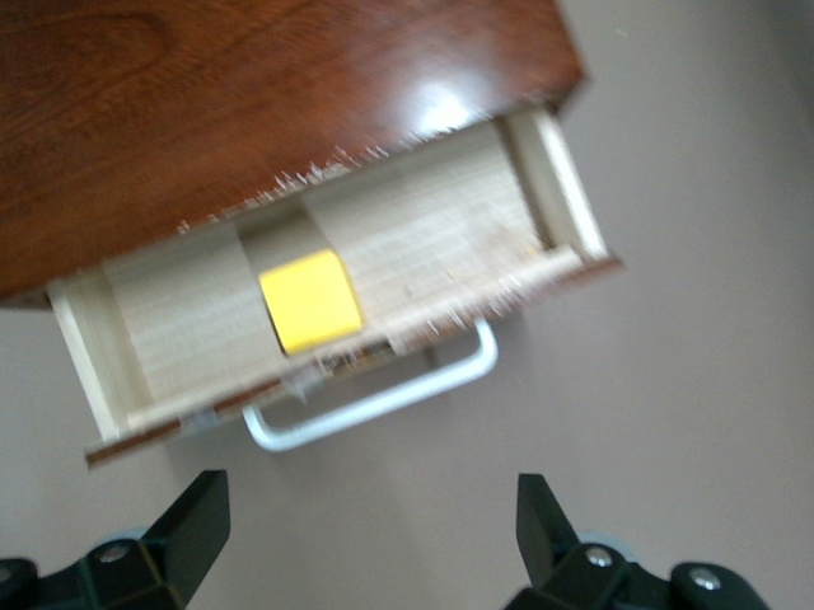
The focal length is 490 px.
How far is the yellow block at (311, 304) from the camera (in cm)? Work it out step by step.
Real size ≈ 5.2 cm
Opposite edges: (296, 261), (325, 341)
Size in the image = √((325 − 296)² + (341 − 261)²) = 85 px
Distance = focal length × real size / size in the image = 490 × 5.2 / 85 = 30.0 cm
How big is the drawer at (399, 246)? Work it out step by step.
Real size ≈ 33.3 cm
Opposite edges: (75, 366), (579, 181)
Size in the image = √((579 − 75)² + (366 − 181)²) = 537 px
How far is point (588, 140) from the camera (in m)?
0.48
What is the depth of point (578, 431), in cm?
46.5
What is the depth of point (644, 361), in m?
0.47
